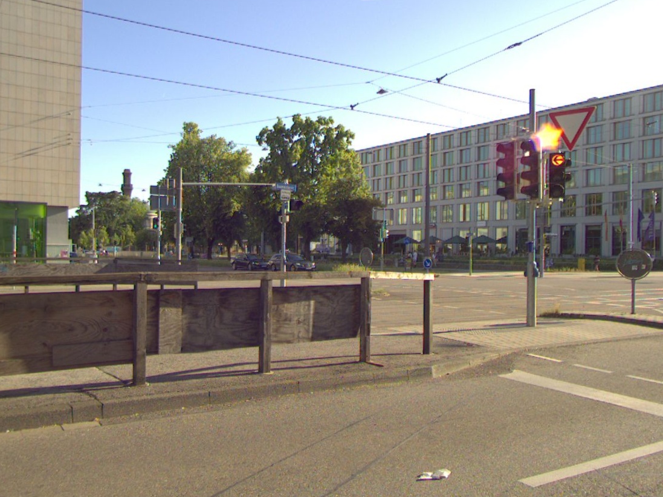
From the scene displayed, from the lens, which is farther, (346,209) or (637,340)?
(346,209)

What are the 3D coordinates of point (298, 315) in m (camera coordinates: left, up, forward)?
(0.39, -0.74, 6.81)

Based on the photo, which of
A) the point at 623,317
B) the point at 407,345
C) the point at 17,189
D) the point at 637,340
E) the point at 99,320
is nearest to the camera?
the point at 99,320

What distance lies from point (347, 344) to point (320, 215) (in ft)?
177

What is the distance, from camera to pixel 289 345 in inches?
323

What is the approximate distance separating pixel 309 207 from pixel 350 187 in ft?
15.4

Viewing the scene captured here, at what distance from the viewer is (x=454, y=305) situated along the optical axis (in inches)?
626

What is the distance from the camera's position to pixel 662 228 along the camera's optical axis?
269 feet

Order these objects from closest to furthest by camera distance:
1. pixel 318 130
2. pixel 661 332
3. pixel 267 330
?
pixel 267 330
pixel 661 332
pixel 318 130

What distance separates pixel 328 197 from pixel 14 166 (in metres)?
30.4

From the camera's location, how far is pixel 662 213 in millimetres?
81966

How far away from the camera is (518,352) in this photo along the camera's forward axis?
8685 millimetres

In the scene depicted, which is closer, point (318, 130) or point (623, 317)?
point (623, 317)

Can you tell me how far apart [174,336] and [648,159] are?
8980 cm

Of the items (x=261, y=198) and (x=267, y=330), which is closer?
(x=267, y=330)

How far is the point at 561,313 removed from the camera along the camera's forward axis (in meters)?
13.9

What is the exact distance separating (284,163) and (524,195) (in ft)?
183

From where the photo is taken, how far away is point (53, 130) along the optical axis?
120ft

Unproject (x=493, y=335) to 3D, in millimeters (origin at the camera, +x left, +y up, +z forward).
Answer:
(-2612, -1375, 10146)

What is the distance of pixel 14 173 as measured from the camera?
35.1 m

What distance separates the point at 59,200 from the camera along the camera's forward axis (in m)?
36.7

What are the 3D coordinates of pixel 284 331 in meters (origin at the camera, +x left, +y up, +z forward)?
(0.53, -0.89, 6.62)

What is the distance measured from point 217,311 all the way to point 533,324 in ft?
23.8
